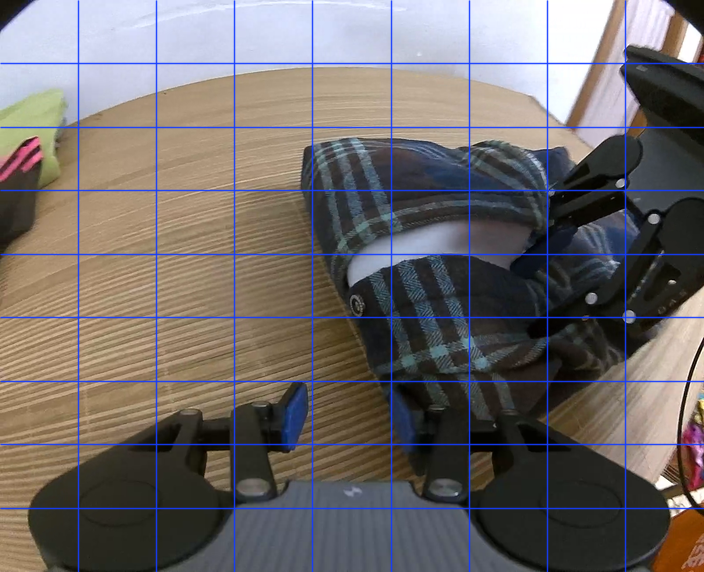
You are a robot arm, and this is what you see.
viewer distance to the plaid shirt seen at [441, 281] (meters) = 0.16
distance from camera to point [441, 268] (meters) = 0.16
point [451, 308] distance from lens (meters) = 0.16
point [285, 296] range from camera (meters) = 0.25
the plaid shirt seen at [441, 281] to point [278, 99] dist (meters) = 0.48
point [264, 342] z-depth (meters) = 0.22
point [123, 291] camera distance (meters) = 0.23
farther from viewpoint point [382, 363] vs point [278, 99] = point [278, 99]
